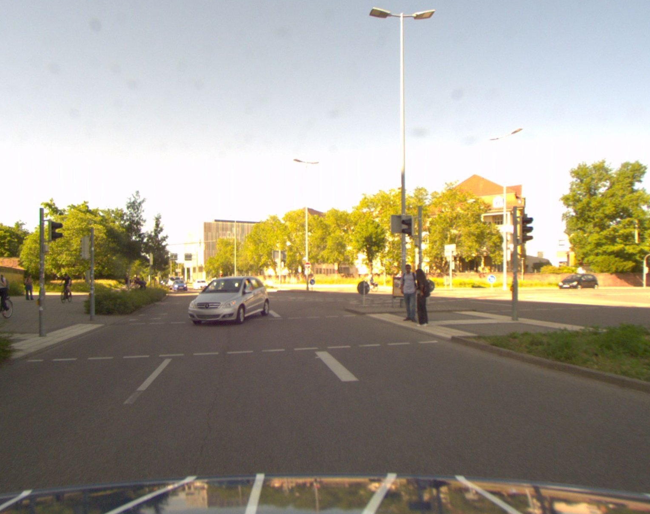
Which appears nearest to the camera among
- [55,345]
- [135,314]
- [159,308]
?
[55,345]

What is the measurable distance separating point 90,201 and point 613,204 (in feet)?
273

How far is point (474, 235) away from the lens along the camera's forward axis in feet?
235

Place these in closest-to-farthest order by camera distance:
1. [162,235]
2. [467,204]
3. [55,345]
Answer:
[55,345] → [162,235] → [467,204]

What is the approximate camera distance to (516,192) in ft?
281

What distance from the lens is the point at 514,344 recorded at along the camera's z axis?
29.4 ft

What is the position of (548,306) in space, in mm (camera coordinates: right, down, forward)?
(9565, 2253, 19089)

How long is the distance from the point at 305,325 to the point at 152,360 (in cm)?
604

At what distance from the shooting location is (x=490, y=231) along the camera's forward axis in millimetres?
73845

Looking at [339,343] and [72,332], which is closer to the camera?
[339,343]

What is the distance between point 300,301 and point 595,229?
73.9 meters

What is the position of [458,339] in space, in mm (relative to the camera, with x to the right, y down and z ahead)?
(3056, 1996, 9911)

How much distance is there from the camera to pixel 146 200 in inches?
785

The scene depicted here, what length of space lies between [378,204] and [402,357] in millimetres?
72464

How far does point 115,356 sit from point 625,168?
105306 mm

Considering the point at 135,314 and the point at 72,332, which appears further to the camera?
the point at 135,314

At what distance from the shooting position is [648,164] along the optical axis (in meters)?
88.2

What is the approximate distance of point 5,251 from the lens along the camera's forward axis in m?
68.2

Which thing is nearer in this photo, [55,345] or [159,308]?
[55,345]

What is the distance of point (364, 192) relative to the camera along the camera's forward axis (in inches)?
3249

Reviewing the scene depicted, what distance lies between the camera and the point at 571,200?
79.5 m

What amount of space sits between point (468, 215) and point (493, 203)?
576 cm

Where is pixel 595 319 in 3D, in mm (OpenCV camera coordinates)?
(8489, 2090, 14161)
